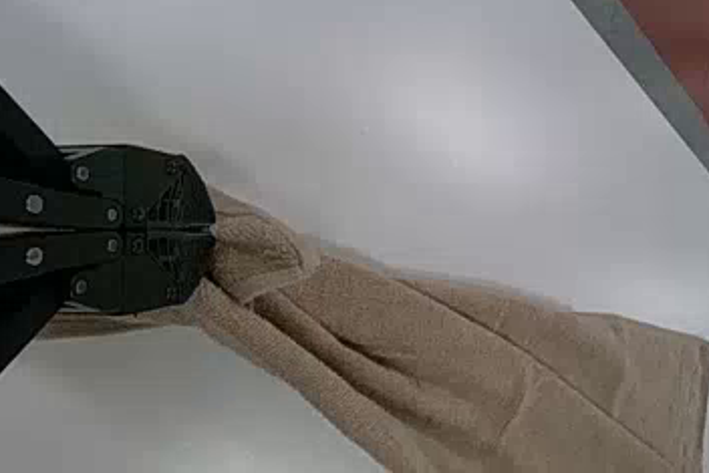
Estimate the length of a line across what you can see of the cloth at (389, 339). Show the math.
Physical size ≈ 11.9 cm
Endpoints: (358, 443), (409, 277)
Size in pixels = √((409 - 358)² + (443 - 277)²) = 174 px
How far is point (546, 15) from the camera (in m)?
0.431
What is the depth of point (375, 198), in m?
0.322
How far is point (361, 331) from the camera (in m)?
0.300
